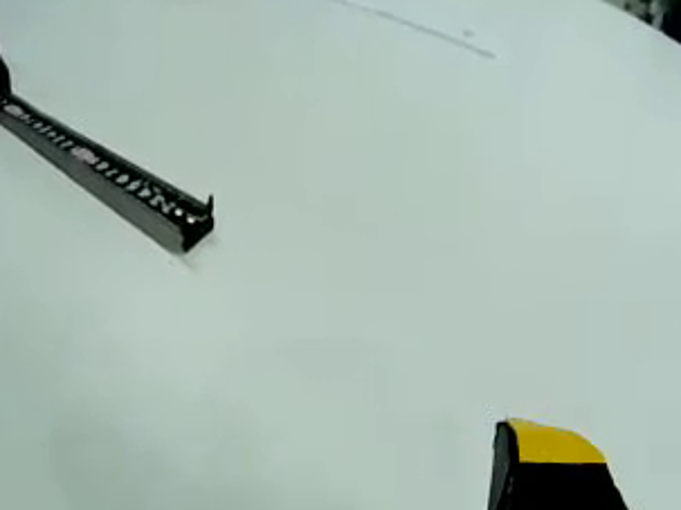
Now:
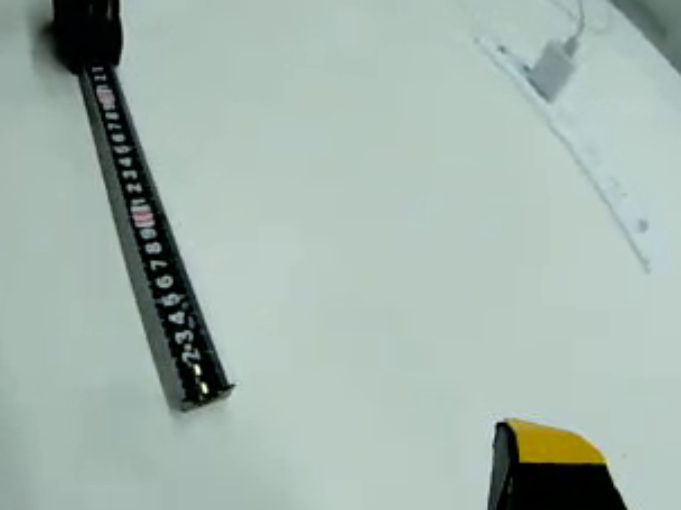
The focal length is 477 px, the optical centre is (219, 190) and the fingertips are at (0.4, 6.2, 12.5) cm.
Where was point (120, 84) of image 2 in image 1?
[21, 99]
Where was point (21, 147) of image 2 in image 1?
out of view
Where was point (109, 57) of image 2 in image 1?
[2, 88]
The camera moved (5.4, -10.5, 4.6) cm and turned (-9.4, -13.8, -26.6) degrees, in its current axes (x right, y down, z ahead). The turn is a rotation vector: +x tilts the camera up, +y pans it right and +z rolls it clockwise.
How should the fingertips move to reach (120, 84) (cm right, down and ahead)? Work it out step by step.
Same point in image 1: (21, 99)
Lens distortion: too large to triangulate
Depth by eye ≈ 31.8 cm
Right of the camera ≈ -6.8 cm
Down from the camera ≈ -7.3 cm
From the fingertips = (right, down, depth) - fingertips = (-6.8, -7.3, 31.8) - (0.4, 6.2, 12.5) = (-7.2, -13.5, 19.3) cm
Would the fingertips close on that exact spot? no
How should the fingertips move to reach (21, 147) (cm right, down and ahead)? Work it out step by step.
Same point in image 1: out of view, so can't triangulate
Depth by eye ≈ 28.7 cm
Right of the camera ≈ -12.7 cm
Down from the camera ≈ -2.8 cm
From the fingertips = (right, down, depth) - fingertips = (-12.7, -2.8, 28.7) - (0.4, 6.2, 12.5) = (-13.1, -9.0, 16.2) cm
Would the fingertips close on that exact spot? no
